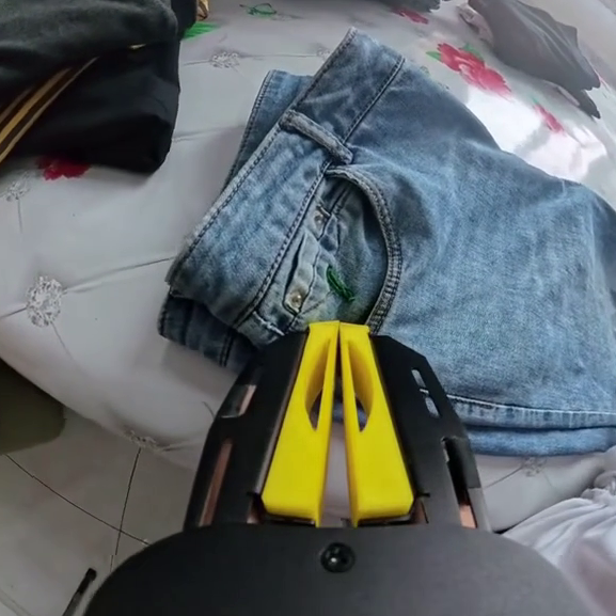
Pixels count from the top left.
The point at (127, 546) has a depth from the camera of 72 centimeters.
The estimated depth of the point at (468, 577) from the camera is 4 centimeters.
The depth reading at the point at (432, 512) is 5 centimeters.
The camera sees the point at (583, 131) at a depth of 38 centimeters.
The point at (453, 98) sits 19 centimeters from the camera.
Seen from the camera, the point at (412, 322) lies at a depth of 18 centimeters.
